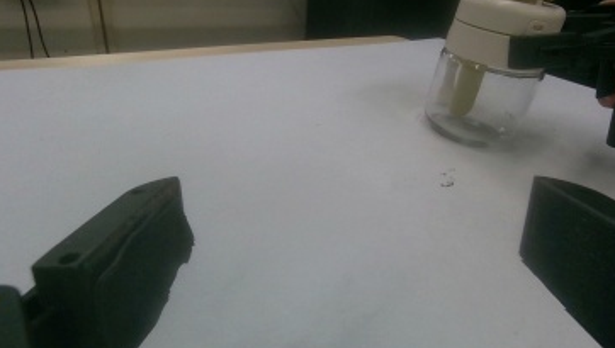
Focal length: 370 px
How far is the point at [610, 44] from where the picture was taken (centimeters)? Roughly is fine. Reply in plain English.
The distance from the camera to the point at [610, 44] is 23 centimeters.

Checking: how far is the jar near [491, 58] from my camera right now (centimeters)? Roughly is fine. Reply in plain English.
The range from the camera to the jar near [491, 58] is 28 centimeters.

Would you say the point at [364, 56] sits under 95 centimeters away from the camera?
Yes.

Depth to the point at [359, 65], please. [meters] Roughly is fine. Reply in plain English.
Looking through the camera, the point at [359, 65] is about 0.47 meters away.

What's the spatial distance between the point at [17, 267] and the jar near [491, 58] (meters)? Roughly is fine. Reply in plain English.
Between the point at [17, 267] and the jar near [491, 58], the distance is 0.32 meters.

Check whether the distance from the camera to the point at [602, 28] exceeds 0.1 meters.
Yes.

